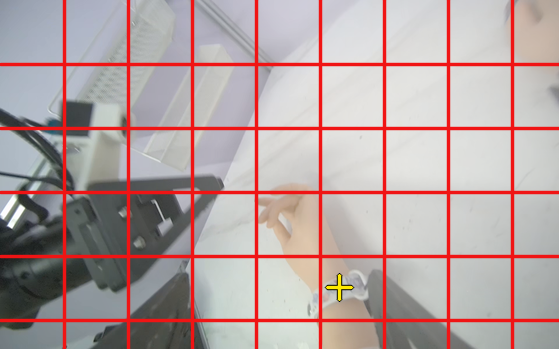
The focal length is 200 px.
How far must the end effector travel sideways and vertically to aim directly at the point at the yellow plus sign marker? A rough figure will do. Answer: 0.05 m to the right; 0.07 m down
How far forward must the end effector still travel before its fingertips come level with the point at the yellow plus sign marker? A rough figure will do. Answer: 0.05 m
